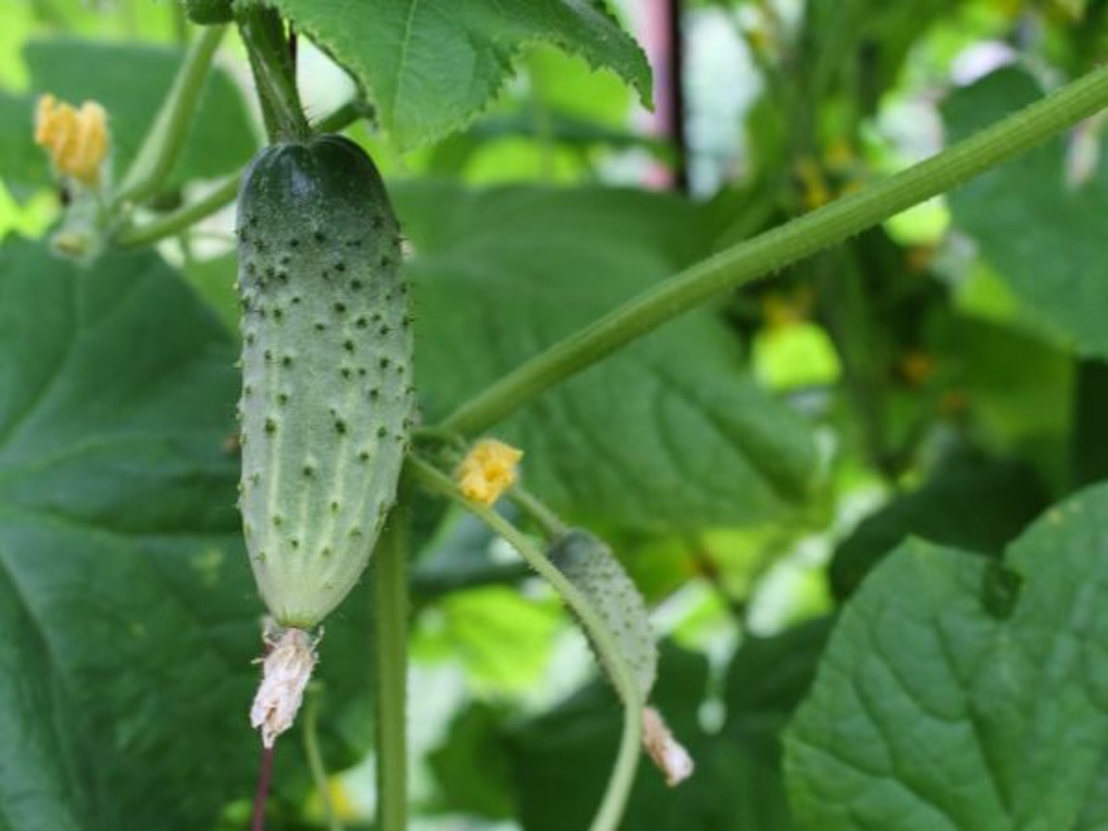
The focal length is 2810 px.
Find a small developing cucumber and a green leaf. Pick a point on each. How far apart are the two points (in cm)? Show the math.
Small developing cucumber: pixel (320, 372), depth ~ 50.8 cm
Green leaf: pixel (623, 403), depth ~ 74.5 cm
Gap in the image plane ~ 6.1 cm
Depth gap = 74.5 - 50.8 = 23.7 cm
Total distance = sqrt(gap in the image plane**2 + depth gap**2) = sqrt(6.1**2 + 23.7**2) = 24.5 cm
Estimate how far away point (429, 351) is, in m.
0.749
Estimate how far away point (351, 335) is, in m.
0.510
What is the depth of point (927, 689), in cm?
59.8
